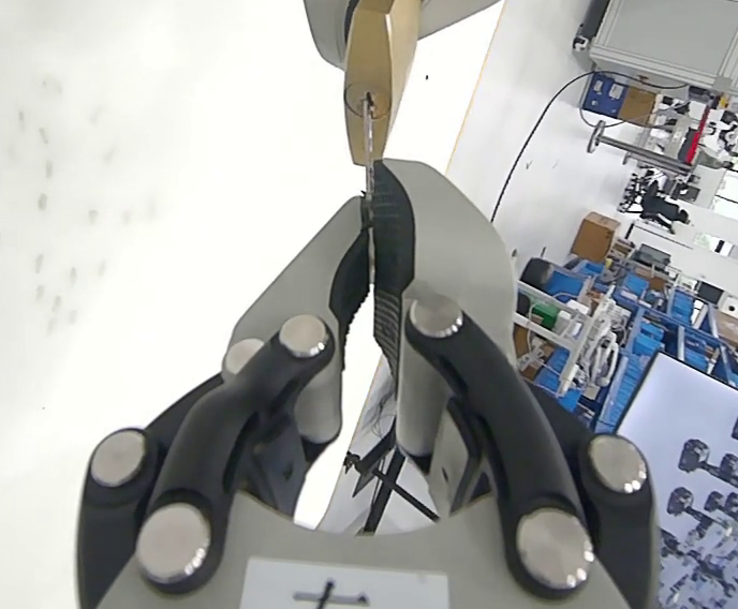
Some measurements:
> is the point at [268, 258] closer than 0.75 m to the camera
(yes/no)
Yes.
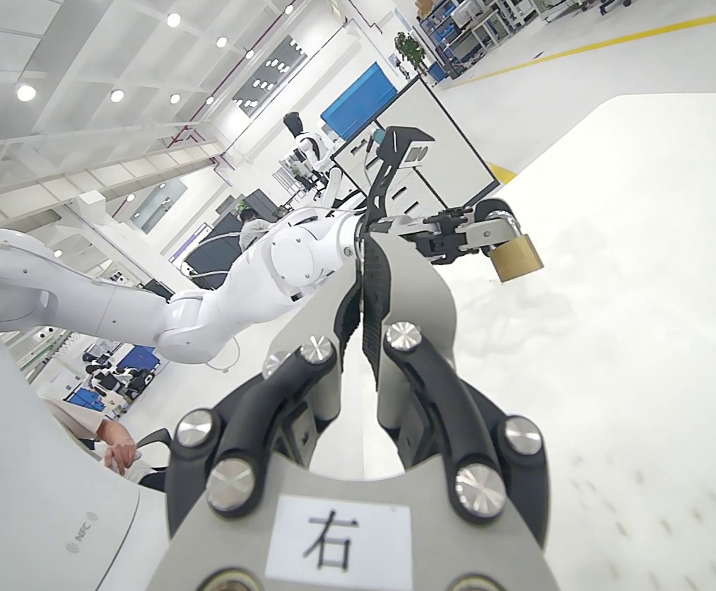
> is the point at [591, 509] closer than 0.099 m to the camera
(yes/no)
No.
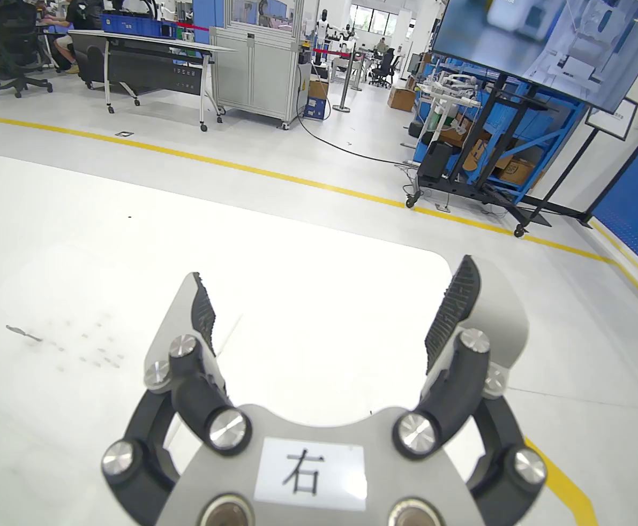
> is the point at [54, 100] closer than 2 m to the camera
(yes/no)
No.
